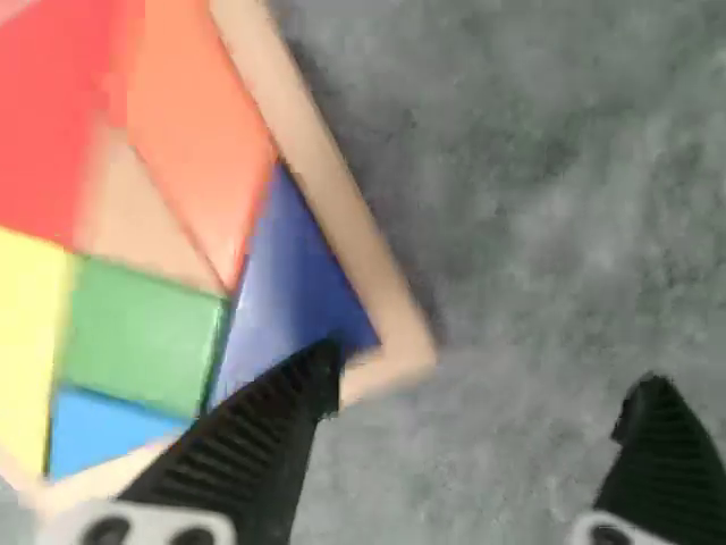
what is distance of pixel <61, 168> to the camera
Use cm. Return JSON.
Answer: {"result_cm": 11.4}
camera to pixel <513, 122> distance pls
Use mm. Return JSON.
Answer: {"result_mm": 112}
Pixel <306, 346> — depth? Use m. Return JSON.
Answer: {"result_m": 0.123}
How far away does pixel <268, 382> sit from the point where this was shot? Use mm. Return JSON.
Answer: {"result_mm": 108}
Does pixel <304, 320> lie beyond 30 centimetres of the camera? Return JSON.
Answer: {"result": false}
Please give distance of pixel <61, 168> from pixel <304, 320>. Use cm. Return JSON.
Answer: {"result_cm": 6.3}
